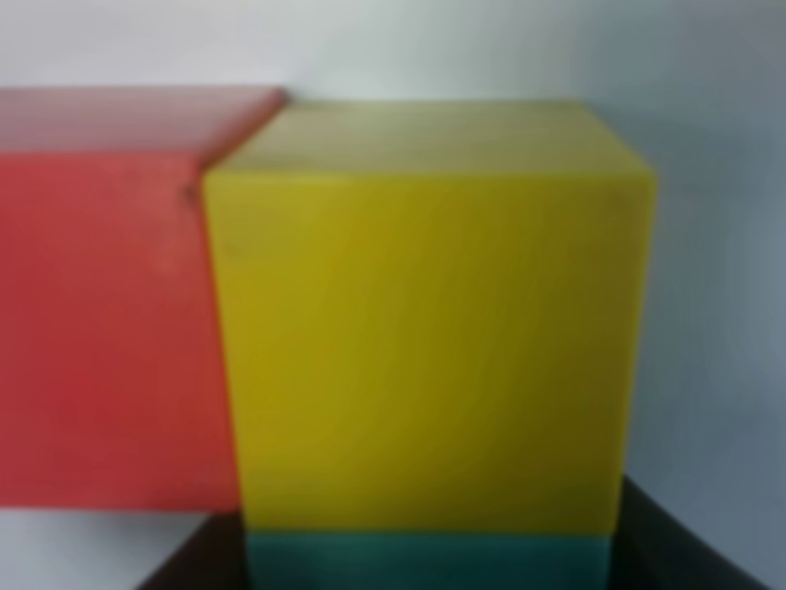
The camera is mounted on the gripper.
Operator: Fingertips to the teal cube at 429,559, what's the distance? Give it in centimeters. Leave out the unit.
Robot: 2.9
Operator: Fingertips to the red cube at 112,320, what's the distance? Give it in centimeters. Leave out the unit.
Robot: 5.8
